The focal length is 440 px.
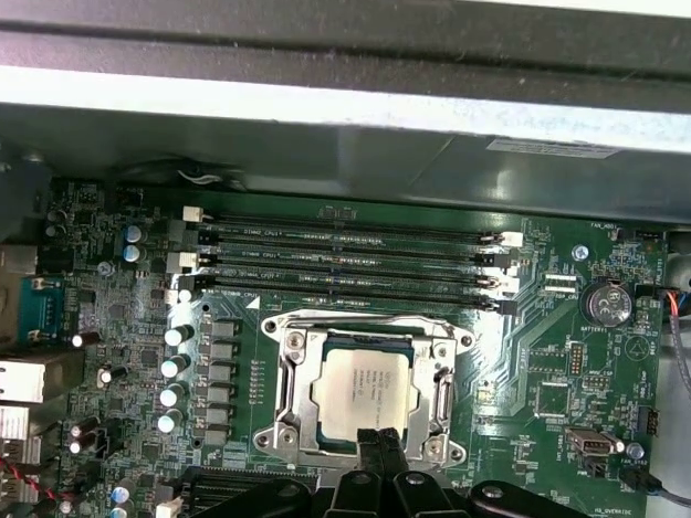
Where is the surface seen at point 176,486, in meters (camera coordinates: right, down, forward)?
(-0.076, 0.103, 0.194)

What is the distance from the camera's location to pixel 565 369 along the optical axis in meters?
0.212

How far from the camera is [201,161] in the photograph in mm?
174

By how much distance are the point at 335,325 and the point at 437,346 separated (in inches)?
1.92

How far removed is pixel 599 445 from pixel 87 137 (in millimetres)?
242

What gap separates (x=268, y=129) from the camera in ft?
0.417

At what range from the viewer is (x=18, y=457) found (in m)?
0.194

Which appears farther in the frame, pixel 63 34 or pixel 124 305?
pixel 124 305

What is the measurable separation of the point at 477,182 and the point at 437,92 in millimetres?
99

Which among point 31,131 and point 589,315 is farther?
point 589,315

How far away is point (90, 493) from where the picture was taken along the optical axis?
0.688 ft

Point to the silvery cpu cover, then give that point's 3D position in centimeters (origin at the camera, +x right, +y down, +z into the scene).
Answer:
(442, 382), at (4.6, 5.8, 20.5)

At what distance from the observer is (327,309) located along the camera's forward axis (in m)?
0.210

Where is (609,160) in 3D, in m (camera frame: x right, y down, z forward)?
(0.069, -0.026, 0.114)

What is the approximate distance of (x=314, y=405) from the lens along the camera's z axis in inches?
8.00

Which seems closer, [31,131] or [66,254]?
[31,131]

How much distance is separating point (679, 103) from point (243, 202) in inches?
6.93

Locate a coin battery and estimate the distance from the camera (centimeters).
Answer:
(608, 304), 20.6 centimeters

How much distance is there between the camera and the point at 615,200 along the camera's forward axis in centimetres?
16.7
